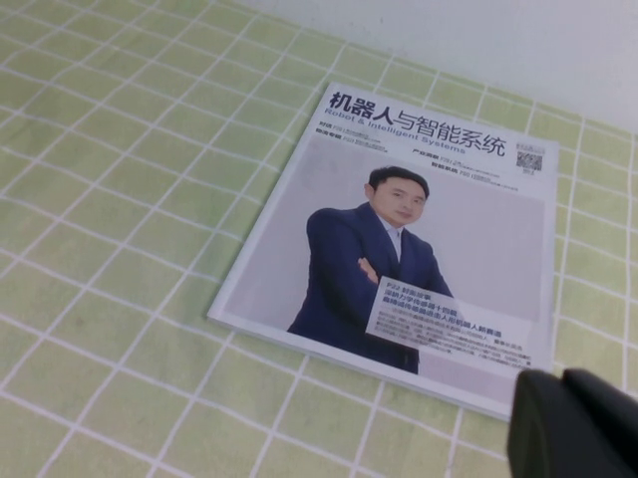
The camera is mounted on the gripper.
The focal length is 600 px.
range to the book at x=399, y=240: 43.7 cm.
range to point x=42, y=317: 36.1 cm.
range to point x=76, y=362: 34.6 cm.
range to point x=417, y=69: 58.0 cm.
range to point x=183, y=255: 40.3 cm.
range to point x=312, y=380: 35.8 cm.
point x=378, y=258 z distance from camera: 42.3 cm.
